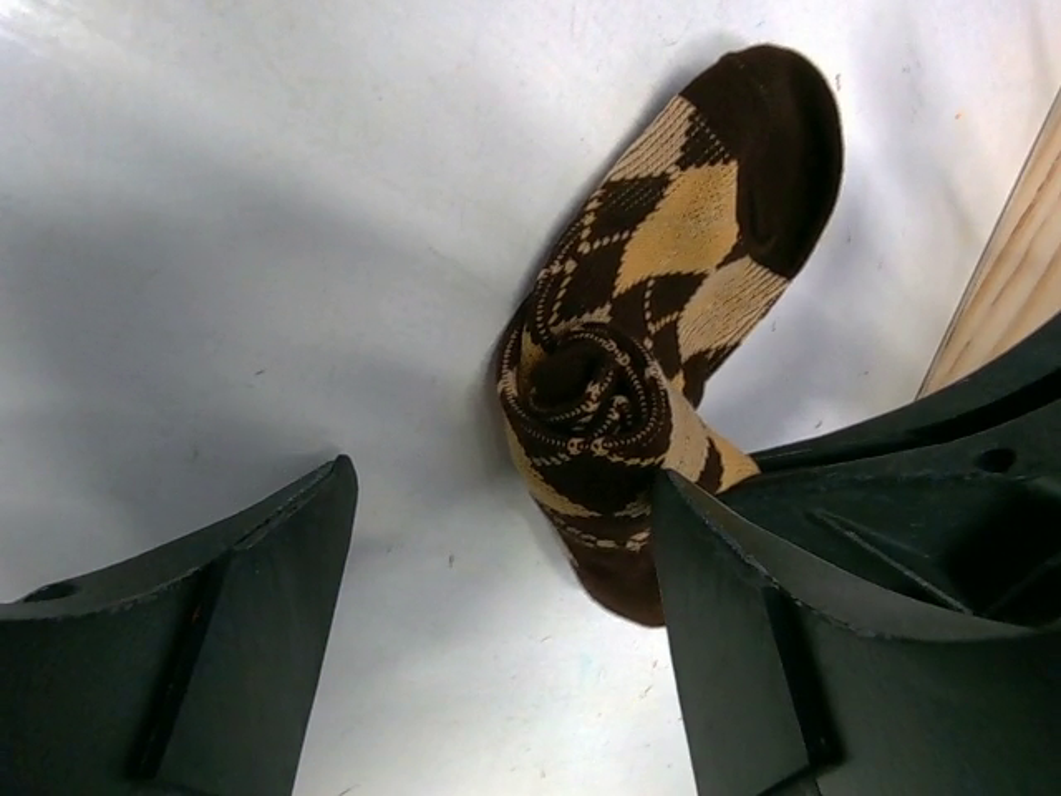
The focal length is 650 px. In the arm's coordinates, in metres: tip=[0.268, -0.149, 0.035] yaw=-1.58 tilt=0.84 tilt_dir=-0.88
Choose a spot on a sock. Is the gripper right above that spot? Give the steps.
Sock: pixel (708, 214)
Where the gripper would land: (437, 439)
Offset right in the image: about 0.081 m
Offset up in the image: about 0.054 m
Image right, in the arm's axes = (cos(yaw), sin(yaw)) = (cos(-1.58), sin(-1.58)) = (-0.009, -1.000)
Image up, in the arm's axes = (-sin(yaw), cos(yaw)) = (1.000, -0.009)
Move = offset right * image right + offset up * image up = 0.081 * (-0.009, -1.000) + 0.054 * (1.000, -0.009) = (0.053, -0.081) m
New position = tip + move = (0.268, -0.149) + (0.053, -0.081) = (0.321, -0.230) m
Distance to move = sqrt(0.053^2 + (-0.081)^2) = 0.097 m
Lined up (within 0.02 m)? 0.097 >= 0.02, so no
